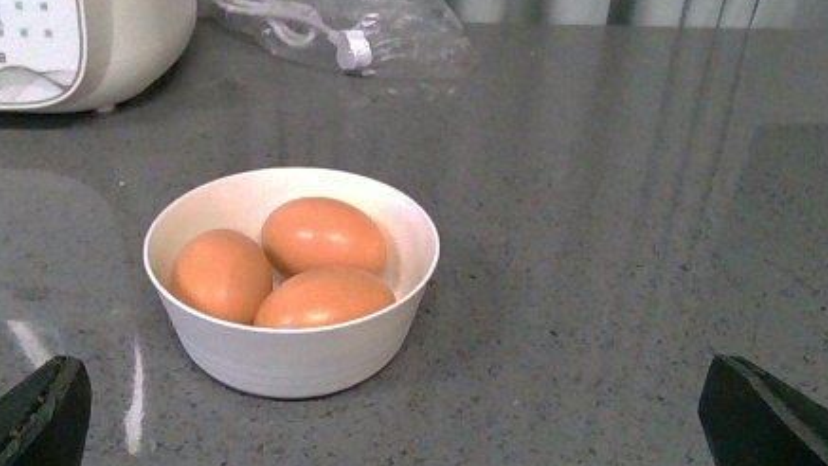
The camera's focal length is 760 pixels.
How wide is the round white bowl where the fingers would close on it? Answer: 0.109 m
